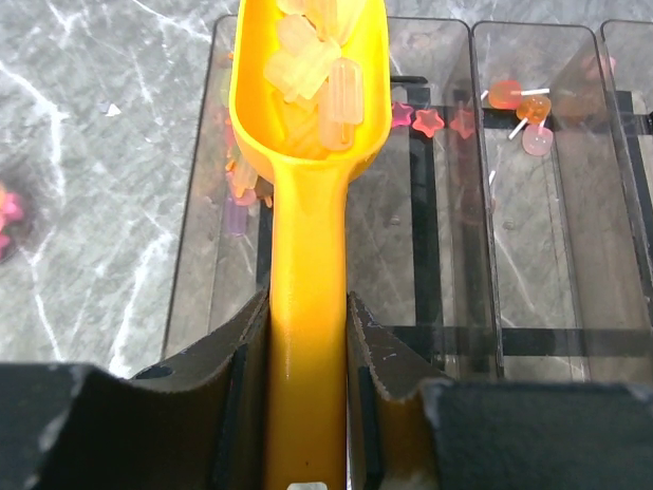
(1) depth from camera for pixel (441, 121)
[A] 297 millimetres [B] 143 millimetres
Solution: [A]
(2) Depth of pixel (181, 305) from the viewer?
[A] 262 millimetres [B] 128 millimetres [C] 536 millimetres
Solution: [A]
(3) Depth reading at pixel (215, 438)?
[A] 149 millimetres [B] 31 millimetres [C] 68 millimetres [D] 328 millimetres
Solution: [C]
(4) Pixel (295, 252) — depth?
[A] 126 millimetres [B] 229 millimetres [C] 69 millimetres [D] 417 millimetres
Solution: [A]
(5) Nearer to camera: pixel (217, 384), or pixel (589, 361)?
[A] pixel (589, 361) [B] pixel (217, 384)
Solution: [B]
(6) What is the true 3D distance from pixel (441, 121) to pixel (181, 305)?
[A] 866 millimetres [B] 219 millimetres [C] 1723 millimetres [D] 436 millimetres
Solution: [B]
